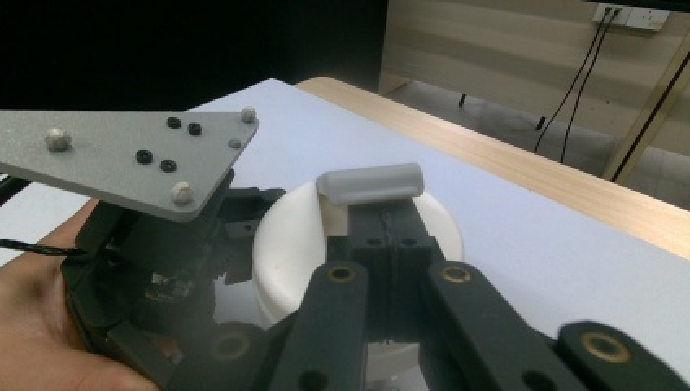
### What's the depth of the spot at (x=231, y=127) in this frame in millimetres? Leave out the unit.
128

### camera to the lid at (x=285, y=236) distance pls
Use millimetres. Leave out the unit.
130

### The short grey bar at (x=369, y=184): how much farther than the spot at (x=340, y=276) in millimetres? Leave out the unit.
26

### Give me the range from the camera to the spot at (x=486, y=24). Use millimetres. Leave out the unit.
1265

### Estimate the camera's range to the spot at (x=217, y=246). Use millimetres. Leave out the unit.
158

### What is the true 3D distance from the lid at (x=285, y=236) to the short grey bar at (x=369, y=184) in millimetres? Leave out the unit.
48

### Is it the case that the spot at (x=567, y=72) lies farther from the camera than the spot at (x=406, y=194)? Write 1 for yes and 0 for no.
1

